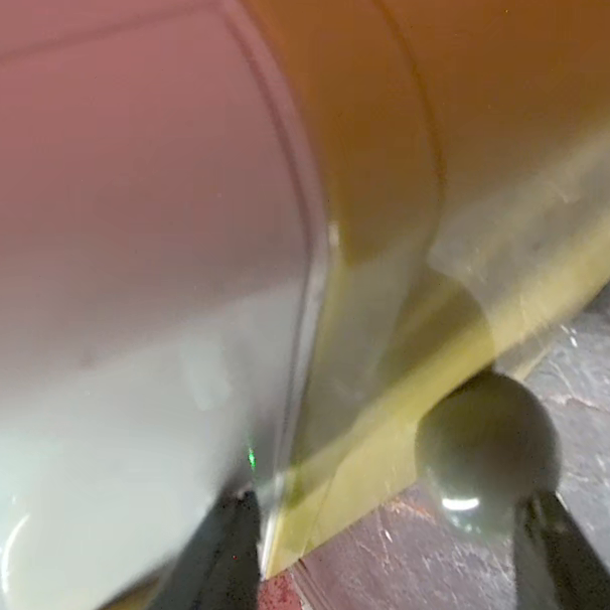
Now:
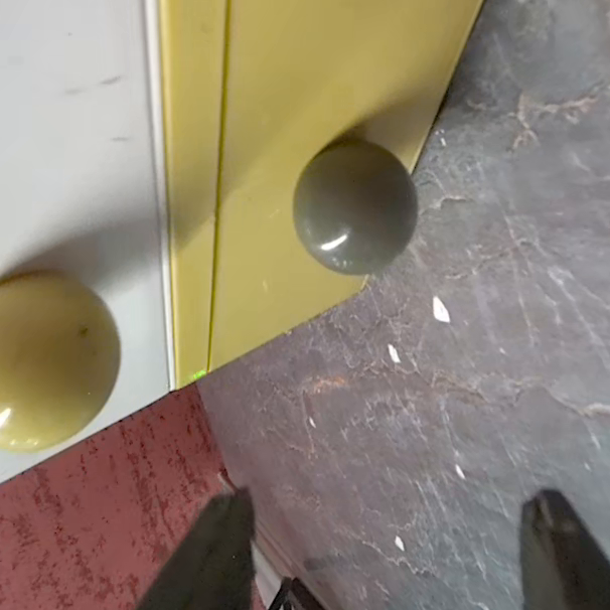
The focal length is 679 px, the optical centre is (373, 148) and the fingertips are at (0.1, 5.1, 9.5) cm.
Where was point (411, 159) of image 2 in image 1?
[533, 364]
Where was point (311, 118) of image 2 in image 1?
[446, 376]
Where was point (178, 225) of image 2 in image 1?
[292, 499]
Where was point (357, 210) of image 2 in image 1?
[489, 465]
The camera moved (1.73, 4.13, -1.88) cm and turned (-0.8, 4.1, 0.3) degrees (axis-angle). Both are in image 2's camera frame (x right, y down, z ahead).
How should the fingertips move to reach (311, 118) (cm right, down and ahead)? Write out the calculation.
Same point in image 1: (446, 376)
Lens distortion: small
With the camera's turn undone = (446, 376) rotated by (0.8, -4.1, -0.3) degrees = (398, 364)
Shift in y = 364 - 118 = 246 px
Pixels from centre = 364 - 148 = 216 px
Depth = (focal length × move down - pixels from centre × move ahead) / shift = (679 × 4.13 - 216 × (-1.88)) / 246 = (2804.27 - (-406.08)) / 246 = 3210.35 / 246 = 13.1 cm
Right of the camera = (x - centre x) × depth / focal length = (311 - 373) × 13.1 / 679 = -1.2 cm
Down from the camera = (y - centre y) × depth / focal length = (118 - 148) × 13.1 / 679 = -0.6 cm
From the fingertips = (right, down, depth) - fingertips = (-1.2, -0.6, 13.1) - (0.1, 5.1, 9.5) = (-1.3, -5.7, 3.6) cm
Would the fingertips close on that exact spot? no
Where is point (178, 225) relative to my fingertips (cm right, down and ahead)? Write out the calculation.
Same point in image 1: (292, 499)
Lens distortion: small
With the camera's turn undone = (292, 499) rotated by (0.8, -4.1, -0.3) degrees = (245, 491)
Shift in y = 491 - 225 = 266 px
Pixels from centre = 491 - 148 = 343 px
Depth = (focal length × move down - pixels from centre × move ahead) / shift = (679 × 4.13 - 343 × (-1.88)) / 266 = (2804.27 - (-644.84)) / 266 = 3449.11 / 266 = 13.0 cm
Right of the camera = (x - centre x) × depth / focal length = (178 - 373) × 13.0 / 679 = -3.7 cm
Down from the camera = (y - centre y) × depth / focal length = (225 - 148) × 13.0 / 679 = 1.5 cm
From the fingertips = (right, down, depth) - fingertips = (-3.7, 1.5, 13.0) - (0.1, 5.1, 9.5) = (-3.8, -3.6, 3.5) cm
Would the fingertips close on that exact spot? no
